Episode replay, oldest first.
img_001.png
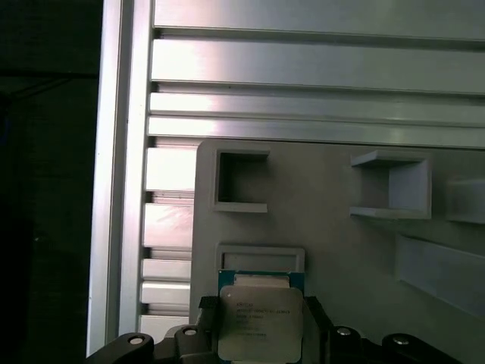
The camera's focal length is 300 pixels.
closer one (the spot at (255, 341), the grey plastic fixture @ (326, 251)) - The spot at (255, 341).
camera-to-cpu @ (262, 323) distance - 14.8 cm.
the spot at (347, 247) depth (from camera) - 20.8 cm.
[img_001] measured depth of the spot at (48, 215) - 102.5 cm.
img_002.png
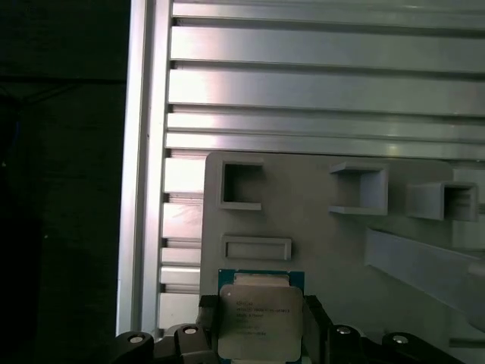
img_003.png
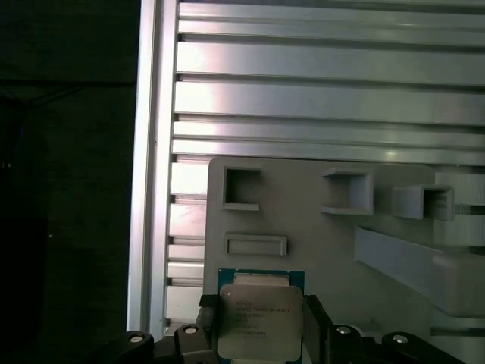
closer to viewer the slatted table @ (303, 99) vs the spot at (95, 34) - The slatted table @ (303, 99).
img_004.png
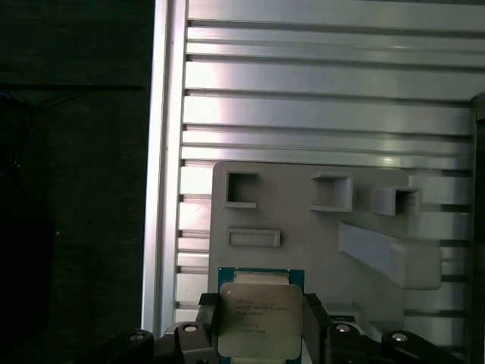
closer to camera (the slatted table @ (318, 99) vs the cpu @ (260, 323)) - The cpu.
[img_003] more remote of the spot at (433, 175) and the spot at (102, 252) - The spot at (102, 252).
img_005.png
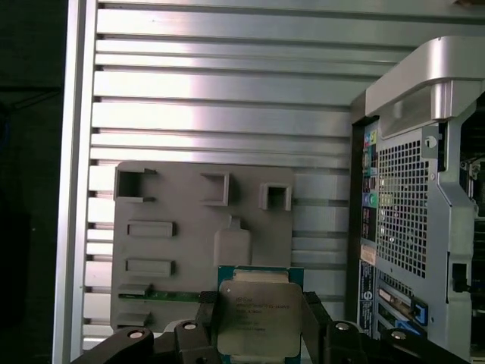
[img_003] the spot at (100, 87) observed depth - 112.1 cm.
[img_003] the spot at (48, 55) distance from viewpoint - 113.0 cm.
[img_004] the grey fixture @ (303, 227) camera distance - 33.0 cm.
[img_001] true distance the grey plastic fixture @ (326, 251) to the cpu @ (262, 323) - 8.0 cm.
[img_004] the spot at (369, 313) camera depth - 32.9 cm.
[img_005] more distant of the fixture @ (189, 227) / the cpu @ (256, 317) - The fixture.
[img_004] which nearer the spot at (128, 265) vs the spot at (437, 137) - The spot at (437, 137).
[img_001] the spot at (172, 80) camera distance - 21.7 cm.
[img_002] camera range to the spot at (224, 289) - 15.3 cm.
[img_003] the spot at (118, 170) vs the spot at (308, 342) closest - The spot at (308, 342).
